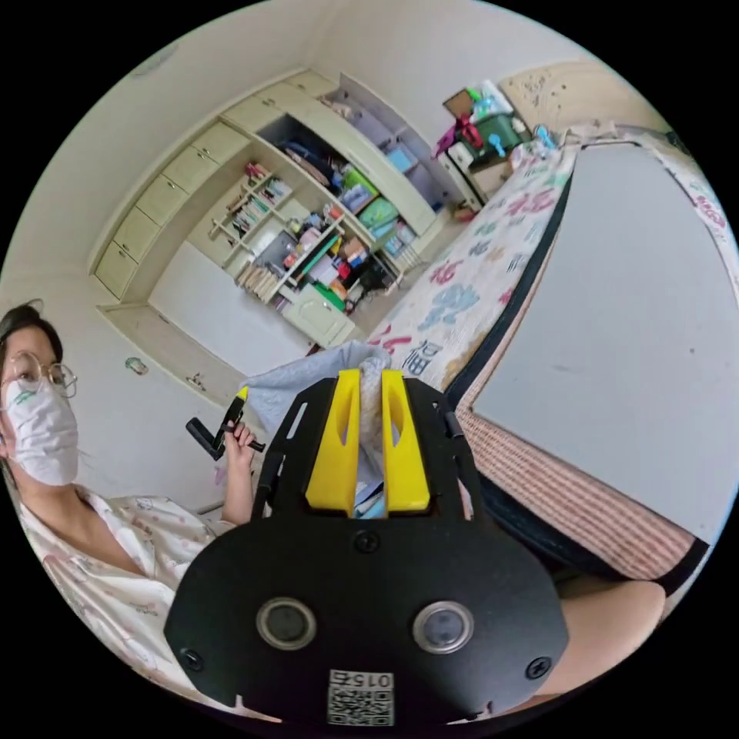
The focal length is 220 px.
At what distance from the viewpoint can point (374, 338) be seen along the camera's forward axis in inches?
31.47
